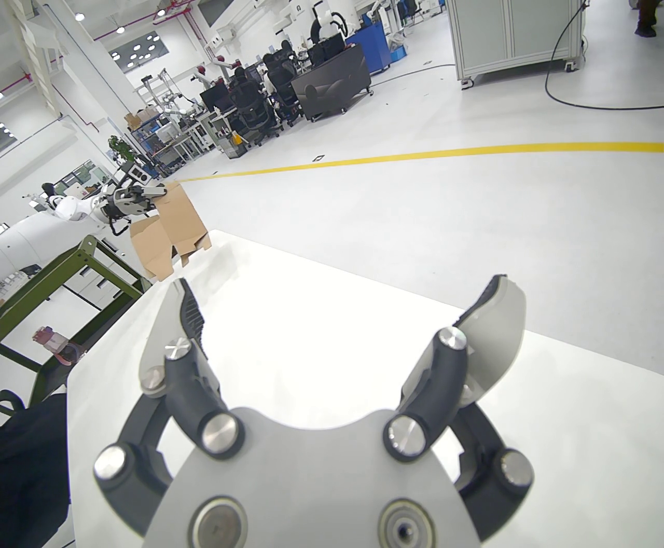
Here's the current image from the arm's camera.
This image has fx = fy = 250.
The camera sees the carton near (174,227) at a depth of 57 centimetres.
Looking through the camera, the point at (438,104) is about 245 centimetres away.
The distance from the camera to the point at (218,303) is 54 centimetres.
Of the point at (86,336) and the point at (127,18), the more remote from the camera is the point at (127,18).
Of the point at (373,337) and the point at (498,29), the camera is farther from the point at (498,29).
